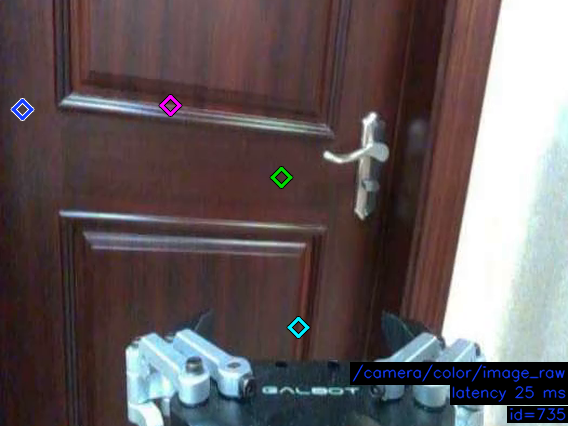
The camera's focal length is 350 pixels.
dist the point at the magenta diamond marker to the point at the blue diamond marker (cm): 21.8
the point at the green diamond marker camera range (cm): 63.8
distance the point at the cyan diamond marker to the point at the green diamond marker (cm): 23.4
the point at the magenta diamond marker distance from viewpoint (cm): 57.6
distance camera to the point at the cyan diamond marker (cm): 71.0
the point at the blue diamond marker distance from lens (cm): 53.0
